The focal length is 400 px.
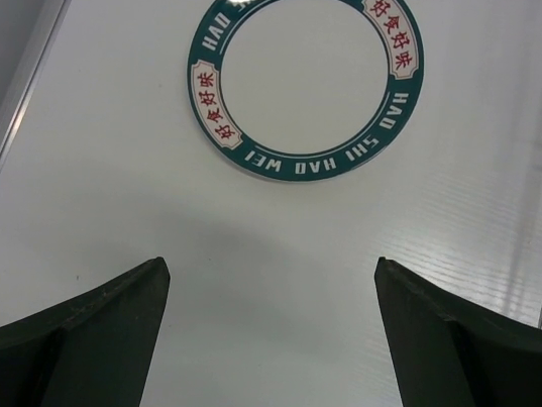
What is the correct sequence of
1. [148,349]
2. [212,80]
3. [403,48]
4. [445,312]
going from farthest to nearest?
[212,80], [403,48], [148,349], [445,312]

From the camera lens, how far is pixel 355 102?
30.3 cm

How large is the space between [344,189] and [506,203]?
11.7 cm

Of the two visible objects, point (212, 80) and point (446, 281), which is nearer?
point (446, 281)

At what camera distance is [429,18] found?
0.306m

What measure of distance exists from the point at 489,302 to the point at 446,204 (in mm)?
76

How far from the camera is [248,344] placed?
0.959 feet

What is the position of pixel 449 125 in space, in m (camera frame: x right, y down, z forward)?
(0.134, -0.058, 0.292)

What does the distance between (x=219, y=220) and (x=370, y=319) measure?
13.6 centimetres

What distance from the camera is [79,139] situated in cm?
33.9

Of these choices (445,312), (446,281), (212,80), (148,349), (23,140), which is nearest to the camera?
(445,312)

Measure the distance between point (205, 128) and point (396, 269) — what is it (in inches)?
8.52

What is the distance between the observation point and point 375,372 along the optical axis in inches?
10.86

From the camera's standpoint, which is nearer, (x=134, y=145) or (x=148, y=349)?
(x=148, y=349)

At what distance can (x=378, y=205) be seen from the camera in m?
0.292

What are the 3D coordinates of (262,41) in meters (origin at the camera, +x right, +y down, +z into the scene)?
(-0.006, -0.129, 0.322)

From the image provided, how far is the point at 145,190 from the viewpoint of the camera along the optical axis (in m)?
0.323

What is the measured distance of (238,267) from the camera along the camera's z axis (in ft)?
0.990

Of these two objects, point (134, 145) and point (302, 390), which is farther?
point (134, 145)

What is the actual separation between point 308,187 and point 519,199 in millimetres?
153

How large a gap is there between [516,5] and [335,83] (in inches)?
5.87

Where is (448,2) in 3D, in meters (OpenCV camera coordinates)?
(0.138, -0.156, 0.306)

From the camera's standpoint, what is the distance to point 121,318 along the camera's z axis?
11.1cm
